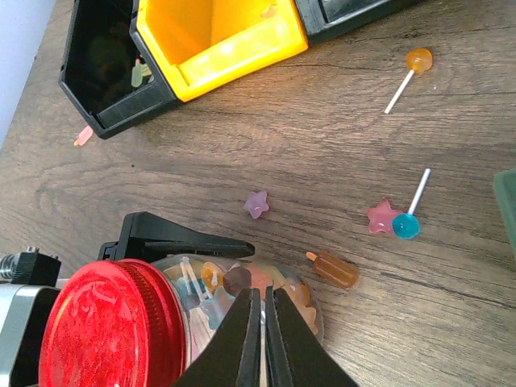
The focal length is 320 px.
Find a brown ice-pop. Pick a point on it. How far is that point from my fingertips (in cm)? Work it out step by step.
Where the fingertips would meet: at (261, 307), depth ≈ 9.5 cm
Brown ice-pop: at (341, 273), depth ≈ 19.1 cm
Ahead = object depth - fingertip depth = 19.1 - 9.5 = 9.6 cm
Right of the fingertips ≈ 5.0 cm
Down from the fingertips ≈ 1.4 cm
Distance = sqrt(ahead^2 + right^2 + down^2) = sqrt(9.6^2 + 5.0^2 + 1.4^2) = 10.9 cm
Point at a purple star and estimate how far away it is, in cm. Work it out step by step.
Pixel: (255, 205)
Edge pixels: (248, 211), (267, 195)
Apparent size = sqrt((267 - 248)^2 + (211 - 195)^2) = 25 px
Actual size ≈ 1.9 cm
Depth = focal length * actual size / apparent size = 320 * 1.9 / 25 = 24.3 cm
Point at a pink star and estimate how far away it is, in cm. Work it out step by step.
Pixel: (380, 215)
Edge pixels: (375, 232), (389, 202)
Apparent size = sqrt((389 - 375)^2 + (232 - 202)^2) = 33 px
Actual size ≈ 2.0 cm
Depth = focal length * actual size / apparent size = 320 * 2.0 / 33 = 19.4 cm
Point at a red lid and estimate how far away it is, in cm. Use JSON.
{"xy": [115, 330], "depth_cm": 9.7}
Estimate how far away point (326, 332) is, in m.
0.191
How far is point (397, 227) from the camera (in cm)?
17.7
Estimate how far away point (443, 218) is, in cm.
17.2
